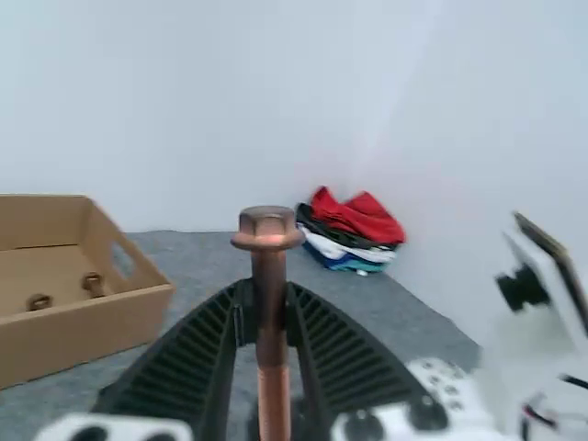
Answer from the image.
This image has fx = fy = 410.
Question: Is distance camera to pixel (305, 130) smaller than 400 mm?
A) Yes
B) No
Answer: B) No

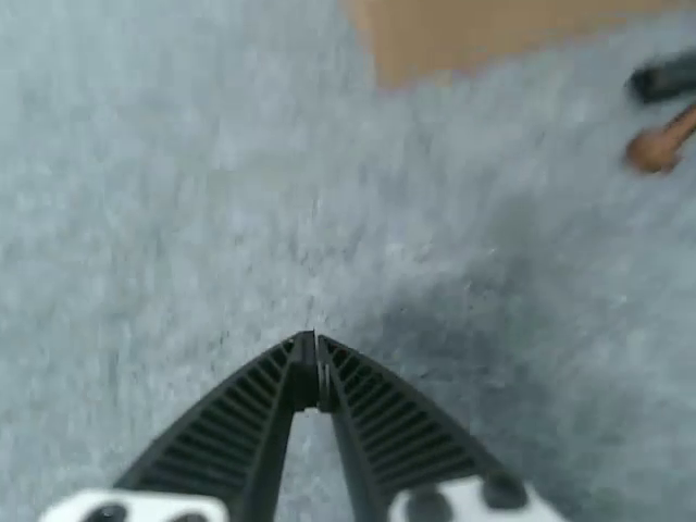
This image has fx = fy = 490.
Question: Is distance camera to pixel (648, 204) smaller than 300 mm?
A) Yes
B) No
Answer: A) Yes

